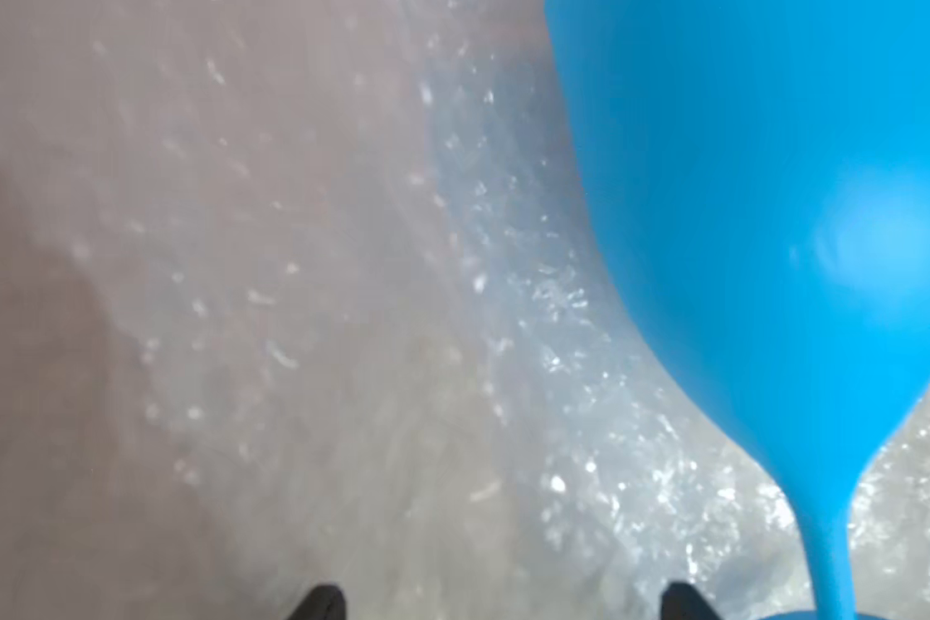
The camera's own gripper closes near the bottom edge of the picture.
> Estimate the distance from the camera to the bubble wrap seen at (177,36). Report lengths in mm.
Roughly 117 mm
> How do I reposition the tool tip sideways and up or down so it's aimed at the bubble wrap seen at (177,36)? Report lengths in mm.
67 mm to the left, 81 mm up
